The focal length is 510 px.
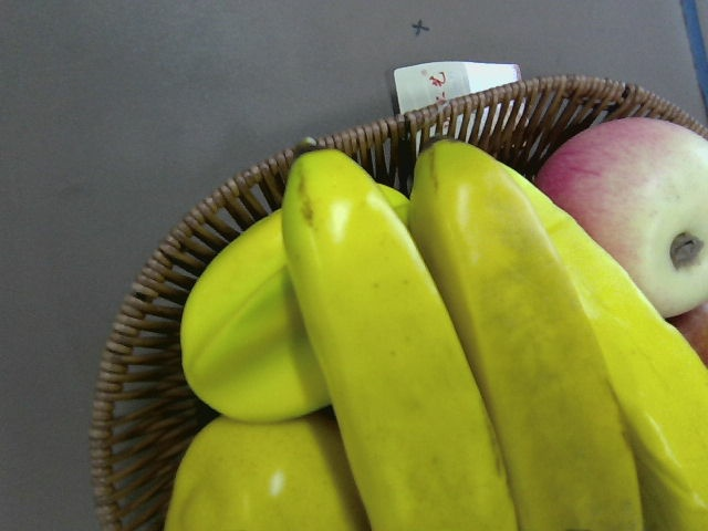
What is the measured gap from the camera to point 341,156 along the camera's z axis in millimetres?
140

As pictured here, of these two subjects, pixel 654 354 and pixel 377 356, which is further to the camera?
pixel 654 354

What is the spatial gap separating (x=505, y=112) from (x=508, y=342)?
0.377 feet

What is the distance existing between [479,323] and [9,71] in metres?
0.209

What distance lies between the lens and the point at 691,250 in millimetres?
187

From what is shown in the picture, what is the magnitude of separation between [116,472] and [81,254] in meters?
0.089

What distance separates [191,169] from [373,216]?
0.398 ft

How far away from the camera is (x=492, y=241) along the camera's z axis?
0.145m

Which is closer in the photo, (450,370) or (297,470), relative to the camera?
(450,370)

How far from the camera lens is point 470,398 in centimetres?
13.3

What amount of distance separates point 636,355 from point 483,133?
0.355ft

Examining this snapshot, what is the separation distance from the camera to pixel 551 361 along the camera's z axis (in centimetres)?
14.1

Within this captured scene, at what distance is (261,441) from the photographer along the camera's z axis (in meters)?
0.166

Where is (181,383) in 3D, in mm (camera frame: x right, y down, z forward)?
(-68, 47, 201)

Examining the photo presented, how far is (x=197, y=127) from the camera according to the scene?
0.224 metres

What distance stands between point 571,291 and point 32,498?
0.717 feet

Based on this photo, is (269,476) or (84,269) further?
(84,269)

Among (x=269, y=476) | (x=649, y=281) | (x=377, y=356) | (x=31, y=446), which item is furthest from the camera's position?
(x=31, y=446)

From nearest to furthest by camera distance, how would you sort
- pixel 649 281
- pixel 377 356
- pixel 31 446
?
pixel 377 356 < pixel 649 281 < pixel 31 446

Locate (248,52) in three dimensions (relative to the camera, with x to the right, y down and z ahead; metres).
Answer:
(-0.048, -0.095, 0.230)

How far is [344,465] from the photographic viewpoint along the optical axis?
0.545ft

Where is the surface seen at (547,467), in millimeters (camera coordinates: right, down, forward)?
(52, 55, 138)

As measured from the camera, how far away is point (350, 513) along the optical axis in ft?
0.526
